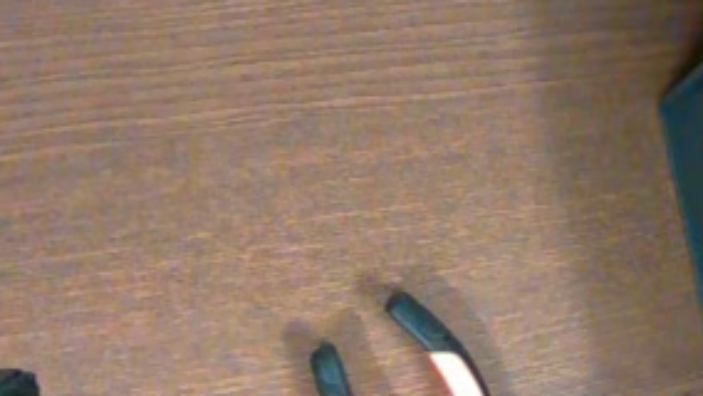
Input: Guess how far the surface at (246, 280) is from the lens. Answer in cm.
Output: 33.9 cm
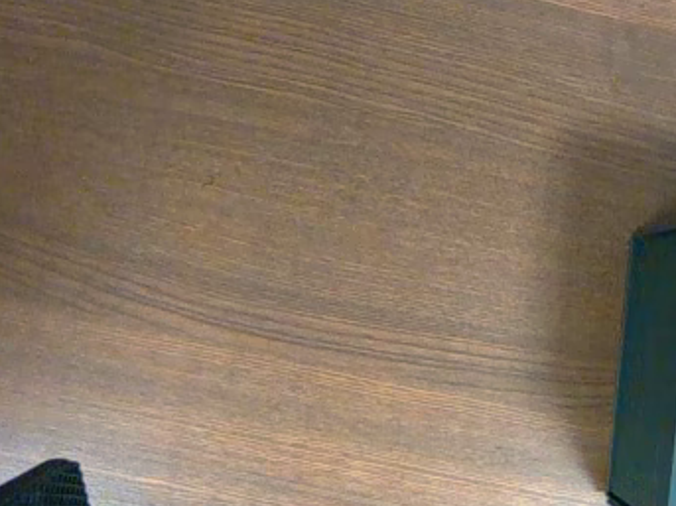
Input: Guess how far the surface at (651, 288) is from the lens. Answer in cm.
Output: 39.1 cm
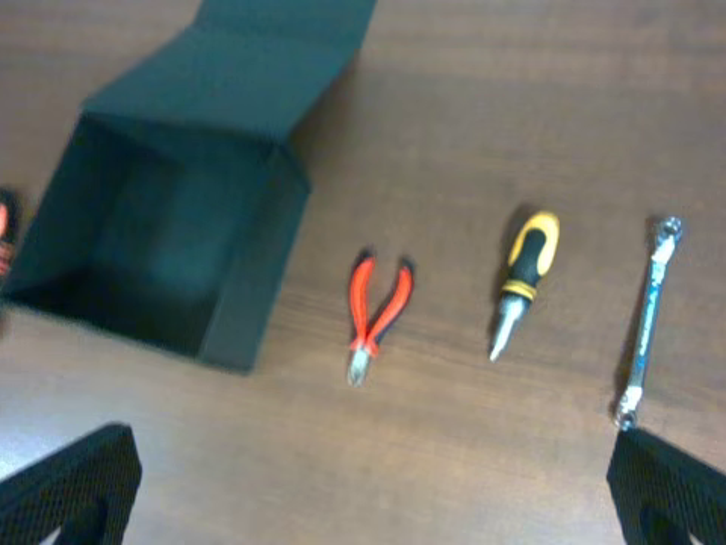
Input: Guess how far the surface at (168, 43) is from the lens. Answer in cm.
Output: 52.3 cm
